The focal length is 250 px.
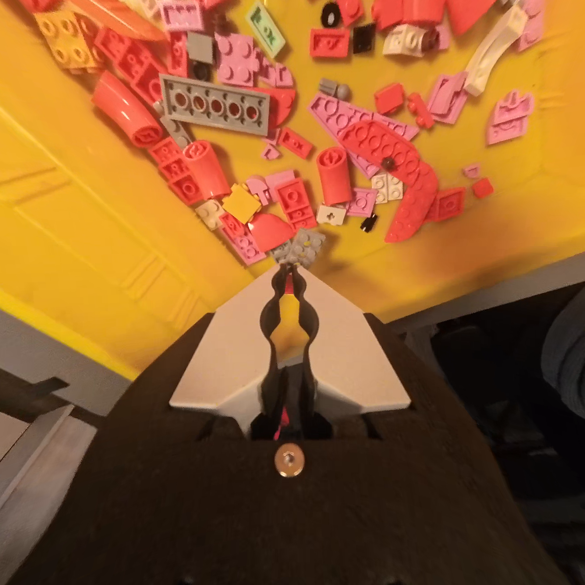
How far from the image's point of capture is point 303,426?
0.867 feet

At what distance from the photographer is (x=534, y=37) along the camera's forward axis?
10.0 cm

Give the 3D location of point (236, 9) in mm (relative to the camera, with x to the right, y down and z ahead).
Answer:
(-23, -114, 99)

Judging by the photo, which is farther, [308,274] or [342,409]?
[308,274]

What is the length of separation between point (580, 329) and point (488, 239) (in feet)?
0.893

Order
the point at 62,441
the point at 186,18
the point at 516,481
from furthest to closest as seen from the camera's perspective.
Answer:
the point at 62,441 > the point at 516,481 > the point at 186,18

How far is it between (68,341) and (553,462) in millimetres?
1736

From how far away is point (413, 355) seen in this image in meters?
0.079

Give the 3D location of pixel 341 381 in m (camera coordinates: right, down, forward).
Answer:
(0.014, 0.025, 0.071)

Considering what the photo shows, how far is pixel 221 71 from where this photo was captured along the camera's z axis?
0.107 metres

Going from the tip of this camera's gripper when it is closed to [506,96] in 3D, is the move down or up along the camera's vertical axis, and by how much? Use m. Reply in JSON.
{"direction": "up", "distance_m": 0.077}

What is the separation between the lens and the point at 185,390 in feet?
0.222

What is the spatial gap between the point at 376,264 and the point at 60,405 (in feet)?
8.094

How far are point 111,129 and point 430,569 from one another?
0.183 metres

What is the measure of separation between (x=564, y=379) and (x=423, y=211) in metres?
0.344

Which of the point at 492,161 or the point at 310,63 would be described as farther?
the point at 492,161

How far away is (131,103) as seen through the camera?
11.1 cm

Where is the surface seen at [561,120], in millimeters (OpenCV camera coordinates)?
(124, -79, 113)

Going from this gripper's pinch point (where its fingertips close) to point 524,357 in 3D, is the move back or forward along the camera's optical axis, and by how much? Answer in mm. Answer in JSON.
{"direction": "forward", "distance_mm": 203}

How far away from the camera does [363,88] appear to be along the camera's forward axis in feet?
0.376

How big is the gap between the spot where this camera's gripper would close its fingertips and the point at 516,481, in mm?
1651

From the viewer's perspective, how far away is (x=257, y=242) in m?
0.157

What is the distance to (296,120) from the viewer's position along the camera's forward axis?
0.402ft

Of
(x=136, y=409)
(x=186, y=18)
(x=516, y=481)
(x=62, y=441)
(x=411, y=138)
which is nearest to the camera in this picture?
(x=136, y=409)

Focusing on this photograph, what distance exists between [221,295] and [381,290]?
98mm

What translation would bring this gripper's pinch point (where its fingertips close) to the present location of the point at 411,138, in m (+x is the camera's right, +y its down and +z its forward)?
(0.060, -0.063, -0.028)
